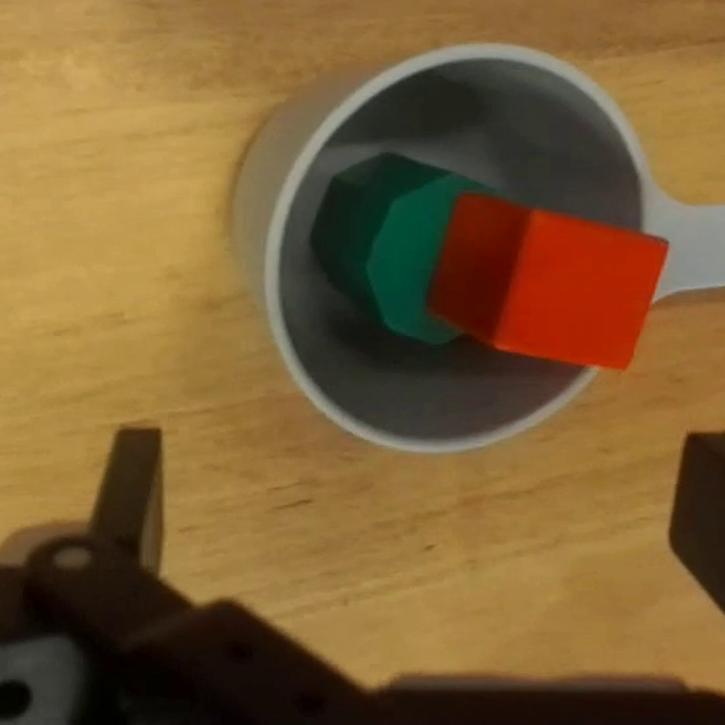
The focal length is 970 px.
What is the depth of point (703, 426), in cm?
30.9
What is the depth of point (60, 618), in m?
0.11
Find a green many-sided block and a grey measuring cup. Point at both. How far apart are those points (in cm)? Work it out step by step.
Green many-sided block: pixel (381, 222), depth ≈ 21.0 cm
Grey measuring cup: pixel (487, 110), depth ≈ 23.1 cm
Gap in the image plane ≈ 4.1 cm
Depth gap = 23.1 − 21.0 = 2.1 cm
Distance = √(gap in the image plane² + depth gap²) = √(4.1² + 2.1²) = 4.6 cm
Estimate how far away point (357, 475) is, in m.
0.28
